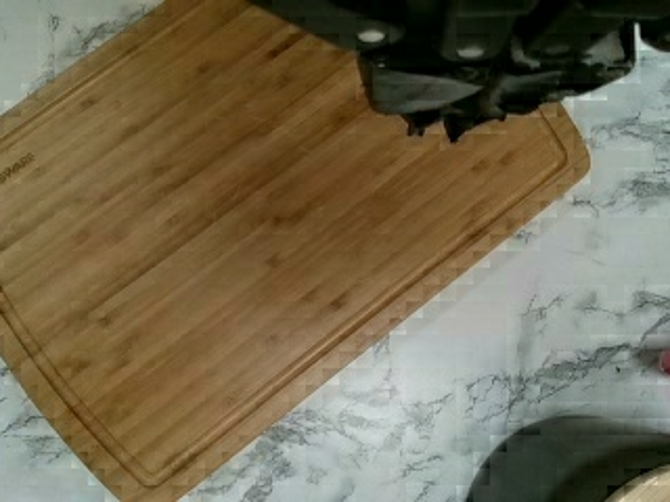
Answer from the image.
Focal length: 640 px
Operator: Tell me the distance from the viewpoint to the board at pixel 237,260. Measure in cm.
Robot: approx. 44.9 centimetres
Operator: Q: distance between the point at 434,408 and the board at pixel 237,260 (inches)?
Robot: approx. 6.7 inches
